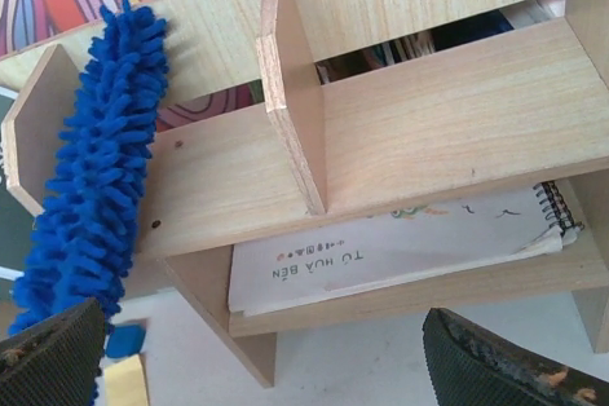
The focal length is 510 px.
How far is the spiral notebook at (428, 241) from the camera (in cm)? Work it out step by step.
Physical size ≈ 29.2 cm
Endpoints: (231, 282), (569, 212)
Apparent size = √((569 − 231)² + (282 − 212)²) = 345 px
Depth = focal length × physical size / apparent size = 510 × 29.2 / 345 = 43.2 cm
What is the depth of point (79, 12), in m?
0.658
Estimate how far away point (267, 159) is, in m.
0.394
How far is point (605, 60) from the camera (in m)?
0.311
